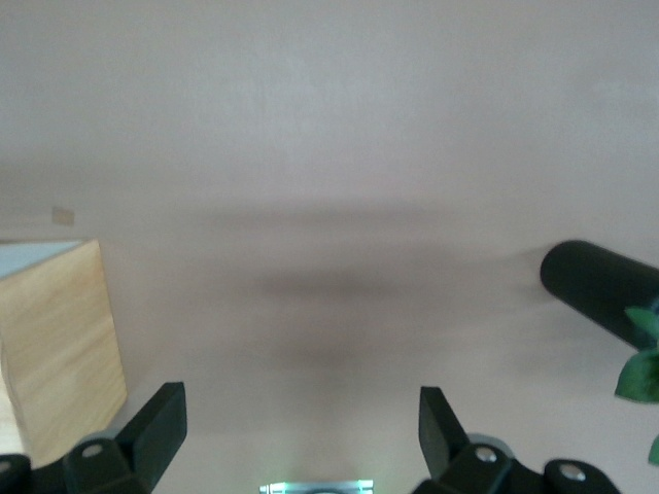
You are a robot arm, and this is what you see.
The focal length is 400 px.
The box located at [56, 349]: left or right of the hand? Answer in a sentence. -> Relative to the gripper, the box located at [56, 349] is on the left.
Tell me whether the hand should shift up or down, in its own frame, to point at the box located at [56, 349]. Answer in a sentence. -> For pointing at the box located at [56, 349], the required vertical shift in the gripper's own frame is down.
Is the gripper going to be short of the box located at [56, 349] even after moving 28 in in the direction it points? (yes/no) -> no
